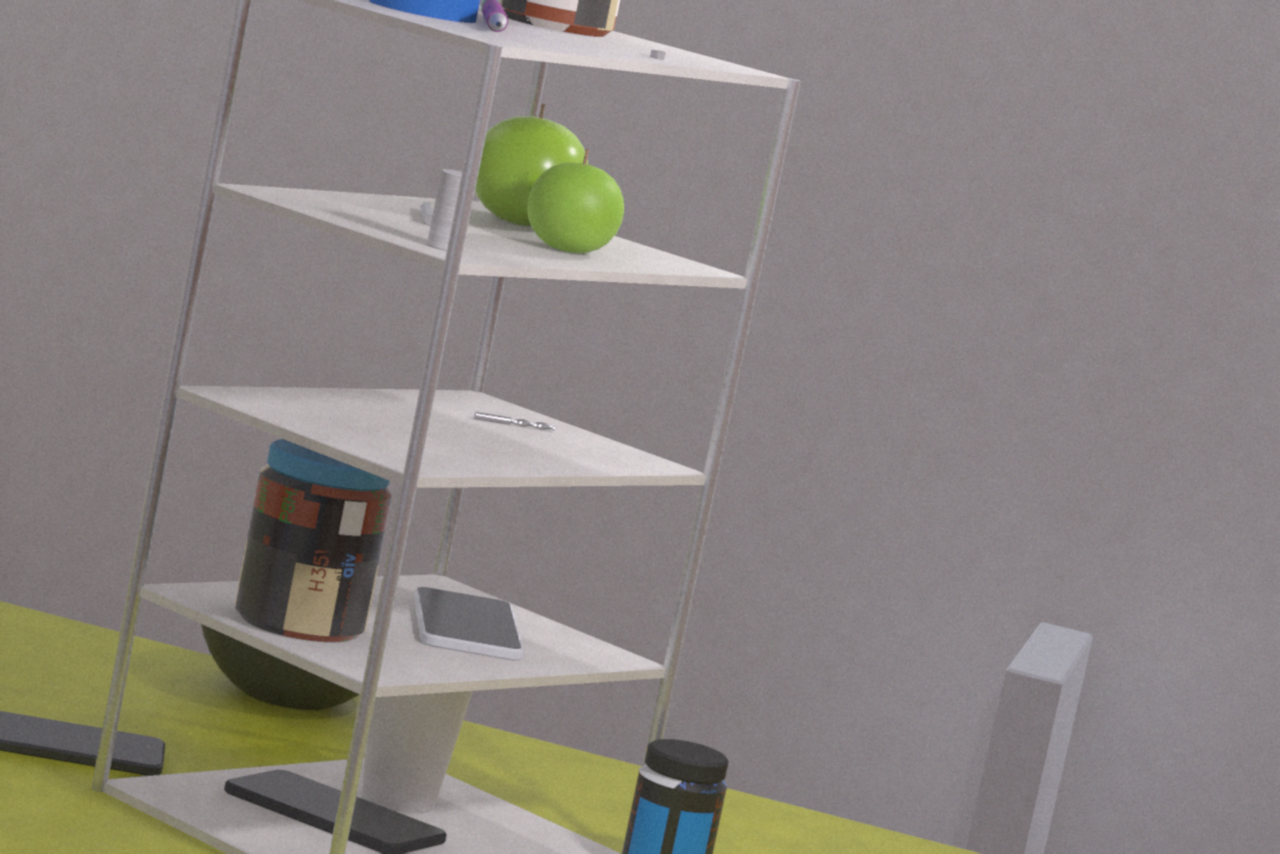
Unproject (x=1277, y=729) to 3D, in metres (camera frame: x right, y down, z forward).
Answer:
(0.925, 0.439, 5.649)

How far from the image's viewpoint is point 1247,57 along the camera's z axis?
5.584 m

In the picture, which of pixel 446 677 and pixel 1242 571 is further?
pixel 1242 571

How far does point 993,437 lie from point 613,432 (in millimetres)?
610

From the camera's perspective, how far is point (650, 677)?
2.679m

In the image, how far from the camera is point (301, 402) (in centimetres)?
262.9

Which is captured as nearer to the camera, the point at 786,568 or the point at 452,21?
the point at 452,21

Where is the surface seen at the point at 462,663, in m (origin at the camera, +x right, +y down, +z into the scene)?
(-0.118, 0.157, 2.585)

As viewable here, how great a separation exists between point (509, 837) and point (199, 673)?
39.7 centimetres

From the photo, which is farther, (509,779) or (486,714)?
(486,714)

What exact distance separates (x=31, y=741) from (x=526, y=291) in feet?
11.090

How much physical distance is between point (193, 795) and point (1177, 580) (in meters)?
3.225

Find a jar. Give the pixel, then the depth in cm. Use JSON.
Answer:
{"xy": [677, 799], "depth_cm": 263.6}

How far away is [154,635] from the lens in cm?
633.7

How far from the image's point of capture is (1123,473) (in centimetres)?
570.4

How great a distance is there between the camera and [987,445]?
577.8 cm

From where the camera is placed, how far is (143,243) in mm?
6285

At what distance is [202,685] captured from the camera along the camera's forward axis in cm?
296.7
